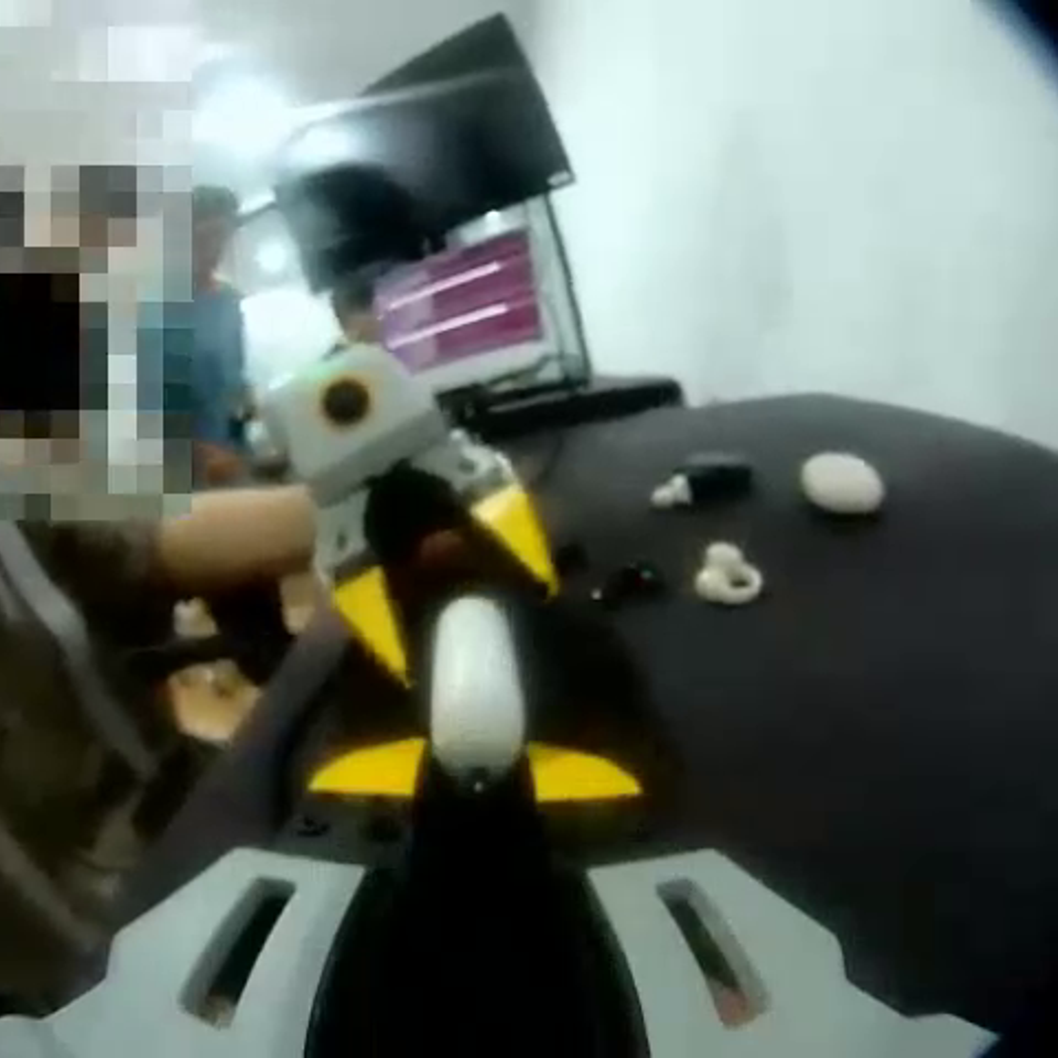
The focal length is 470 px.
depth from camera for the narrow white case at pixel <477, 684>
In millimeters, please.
87 millimeters.
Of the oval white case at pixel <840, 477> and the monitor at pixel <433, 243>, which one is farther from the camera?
The monitor.
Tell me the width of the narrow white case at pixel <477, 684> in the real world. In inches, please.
0.8 inches.
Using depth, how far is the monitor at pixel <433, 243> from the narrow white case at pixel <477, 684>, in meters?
0.901 meters.
